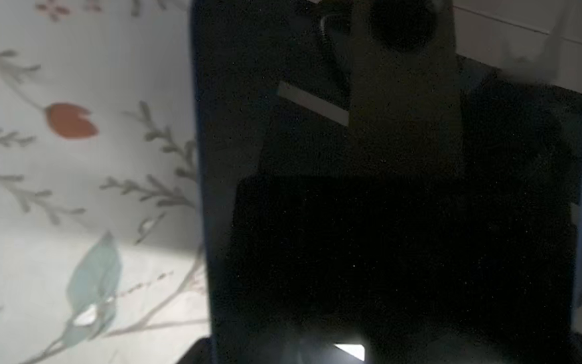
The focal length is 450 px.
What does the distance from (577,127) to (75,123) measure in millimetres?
100

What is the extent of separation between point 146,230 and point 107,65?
3.6 cm

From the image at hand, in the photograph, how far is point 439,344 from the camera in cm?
8.4

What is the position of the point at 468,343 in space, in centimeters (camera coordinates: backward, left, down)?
(-8.2, -3.3, 2.7)

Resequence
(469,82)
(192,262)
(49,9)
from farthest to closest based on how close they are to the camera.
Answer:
(192,262) > (49,9) > (469,82)

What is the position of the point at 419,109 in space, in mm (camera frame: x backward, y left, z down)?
(-72, -22, -11)

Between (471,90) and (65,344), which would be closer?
(471,90)

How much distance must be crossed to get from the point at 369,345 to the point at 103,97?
0.238 ft

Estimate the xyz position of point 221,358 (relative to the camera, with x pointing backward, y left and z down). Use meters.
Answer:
(-0.094, 0.011, 0.030)

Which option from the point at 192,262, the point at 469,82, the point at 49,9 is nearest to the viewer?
the point at 469,82

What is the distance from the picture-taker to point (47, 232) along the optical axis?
11.5 centimetres

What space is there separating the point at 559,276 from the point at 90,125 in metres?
0.099

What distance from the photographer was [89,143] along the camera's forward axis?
108mm

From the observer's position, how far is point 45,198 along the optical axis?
0.112 metres

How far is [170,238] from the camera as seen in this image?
0.117 metres

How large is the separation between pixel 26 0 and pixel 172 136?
3.7 centimetres

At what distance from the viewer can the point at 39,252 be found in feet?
0.384

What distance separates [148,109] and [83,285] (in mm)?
43

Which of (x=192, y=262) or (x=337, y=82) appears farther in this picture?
(x=192, y=262)

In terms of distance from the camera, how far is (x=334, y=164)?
77 millimetres

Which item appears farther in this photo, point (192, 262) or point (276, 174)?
point (192, 262)

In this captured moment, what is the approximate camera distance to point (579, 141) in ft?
0.221

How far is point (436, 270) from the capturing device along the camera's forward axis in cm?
7.9
